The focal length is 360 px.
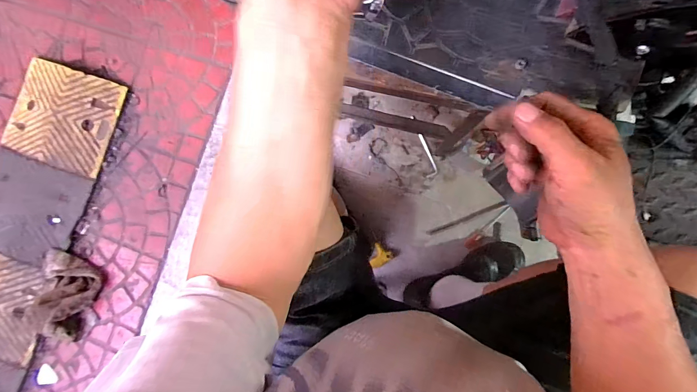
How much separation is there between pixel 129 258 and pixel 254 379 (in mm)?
801

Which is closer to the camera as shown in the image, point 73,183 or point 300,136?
point 300,136

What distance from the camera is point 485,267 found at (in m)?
0.757

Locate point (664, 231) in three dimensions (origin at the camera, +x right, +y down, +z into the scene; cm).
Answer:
(70.2, 7.8, 79.0)

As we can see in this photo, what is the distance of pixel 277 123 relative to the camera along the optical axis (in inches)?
9.14

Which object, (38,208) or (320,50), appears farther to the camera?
(38,208)

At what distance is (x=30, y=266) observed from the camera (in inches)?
35.60

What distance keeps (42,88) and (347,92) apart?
0.808 metres

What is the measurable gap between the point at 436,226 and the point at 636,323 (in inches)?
23.34

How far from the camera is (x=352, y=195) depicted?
0.809m

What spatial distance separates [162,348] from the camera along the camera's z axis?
0.237 meters

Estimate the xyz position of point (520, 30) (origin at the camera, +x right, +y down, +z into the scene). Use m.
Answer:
(0.187, -0.180, 0.386)

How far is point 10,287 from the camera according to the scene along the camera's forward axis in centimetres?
89.6

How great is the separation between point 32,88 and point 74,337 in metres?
0.654

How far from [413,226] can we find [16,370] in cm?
106.5

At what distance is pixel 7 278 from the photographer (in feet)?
2.921

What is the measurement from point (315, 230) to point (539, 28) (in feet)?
1.065

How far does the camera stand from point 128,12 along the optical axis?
0.948 m

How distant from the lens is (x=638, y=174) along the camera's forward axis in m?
0.802

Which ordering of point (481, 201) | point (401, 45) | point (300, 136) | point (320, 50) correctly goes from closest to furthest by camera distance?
point (320, 50), point (300, 136), point (401, 45), point (481, 201)

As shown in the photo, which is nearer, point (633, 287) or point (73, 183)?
point (633, 287)

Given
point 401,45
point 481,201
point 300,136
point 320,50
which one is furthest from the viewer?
point 481,201

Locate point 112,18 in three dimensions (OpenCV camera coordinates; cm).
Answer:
(-63.1, -47.5, 95.0)
